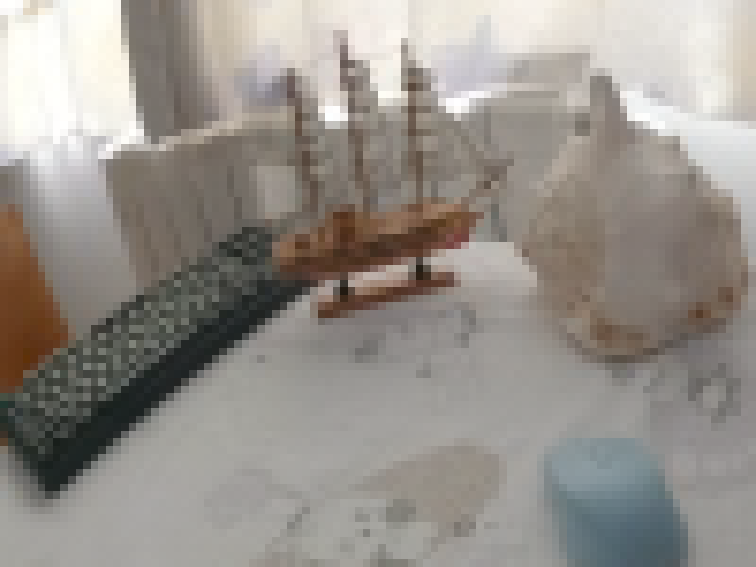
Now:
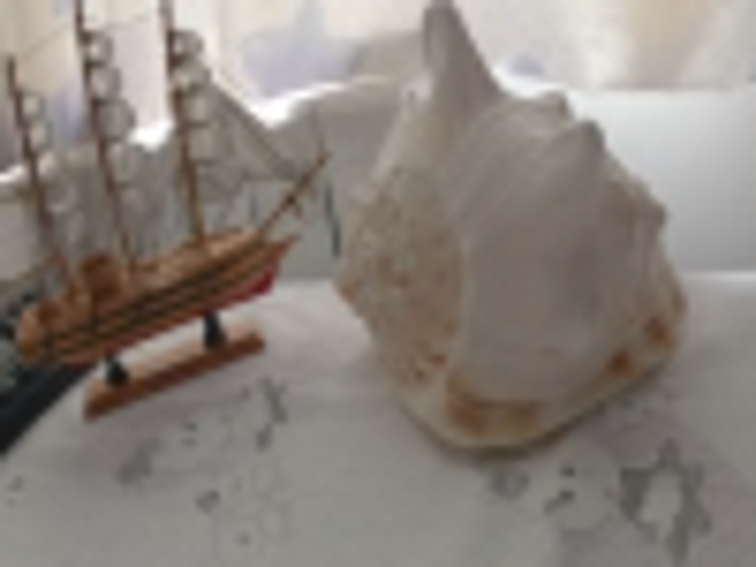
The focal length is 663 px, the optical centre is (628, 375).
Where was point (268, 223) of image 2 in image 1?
[468, 198]
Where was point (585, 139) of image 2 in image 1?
[687, 177]
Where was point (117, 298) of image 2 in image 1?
[356, 239]
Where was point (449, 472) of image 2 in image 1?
[587, 366]
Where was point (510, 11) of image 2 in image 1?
[643, 52]
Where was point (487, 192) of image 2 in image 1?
[627, 202]
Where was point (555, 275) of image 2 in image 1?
[663, 255]
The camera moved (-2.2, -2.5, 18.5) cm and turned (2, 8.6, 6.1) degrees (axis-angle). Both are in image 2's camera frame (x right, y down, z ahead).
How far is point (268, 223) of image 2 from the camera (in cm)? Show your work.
Same point in image 1: (468, 198)
Lens distortion: too large to triangulate
Depth ≈ 34.1 cm
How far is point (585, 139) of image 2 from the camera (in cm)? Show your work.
Same point in image 1: (687, 177)
Lens distortion: too large to triangulate
Depth ≈ 24.9 cm
